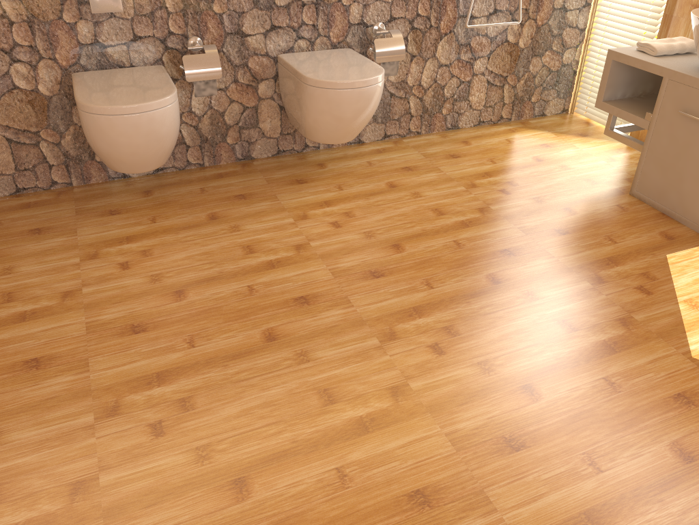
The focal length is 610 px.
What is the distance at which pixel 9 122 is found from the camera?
98.4 inches

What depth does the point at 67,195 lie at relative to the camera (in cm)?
269

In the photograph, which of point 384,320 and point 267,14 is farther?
point 267,14

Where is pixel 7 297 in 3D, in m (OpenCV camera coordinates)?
(-1.16, 0.12, 2.04)

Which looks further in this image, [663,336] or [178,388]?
[663,336]

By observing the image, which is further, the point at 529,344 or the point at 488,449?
the point at 529,344

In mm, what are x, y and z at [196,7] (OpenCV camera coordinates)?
(-647, -1076, 2554)

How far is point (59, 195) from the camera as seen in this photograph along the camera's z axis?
2680 mm

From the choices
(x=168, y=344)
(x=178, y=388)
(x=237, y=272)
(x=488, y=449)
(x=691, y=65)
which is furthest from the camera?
(x=691, y=65)

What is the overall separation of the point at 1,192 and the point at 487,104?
2.48 m

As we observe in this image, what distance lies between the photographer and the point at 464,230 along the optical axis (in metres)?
2.47

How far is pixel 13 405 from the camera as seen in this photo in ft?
5.37

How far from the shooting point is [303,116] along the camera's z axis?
265 cm

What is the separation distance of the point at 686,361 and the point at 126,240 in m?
2.00

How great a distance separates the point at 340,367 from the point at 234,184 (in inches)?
52.1

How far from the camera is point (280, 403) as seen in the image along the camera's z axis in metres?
1.66

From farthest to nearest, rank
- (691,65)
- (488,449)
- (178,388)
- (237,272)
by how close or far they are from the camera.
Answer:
1. (691,65)
2. (237,272)
3. (178,388)
4. (488,449)

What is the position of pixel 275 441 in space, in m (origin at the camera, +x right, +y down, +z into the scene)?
(-0.19, 0.46, 1.54)

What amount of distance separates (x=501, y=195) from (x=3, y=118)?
214 centimetres

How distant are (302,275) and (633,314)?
1130mm

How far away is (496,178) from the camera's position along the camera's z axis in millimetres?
2897

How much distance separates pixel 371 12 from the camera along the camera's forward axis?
9.39 ft

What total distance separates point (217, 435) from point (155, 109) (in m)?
1.26
